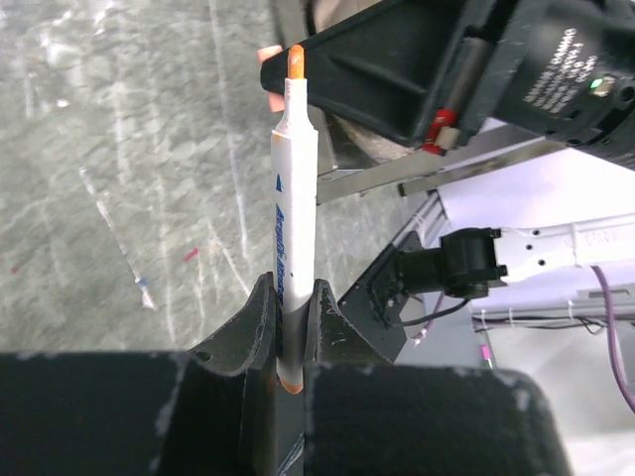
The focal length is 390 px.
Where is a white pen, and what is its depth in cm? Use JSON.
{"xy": [294, 136], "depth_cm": 9.7}
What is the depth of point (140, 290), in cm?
26.3
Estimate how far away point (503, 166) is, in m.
0.53
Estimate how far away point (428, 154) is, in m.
0.35
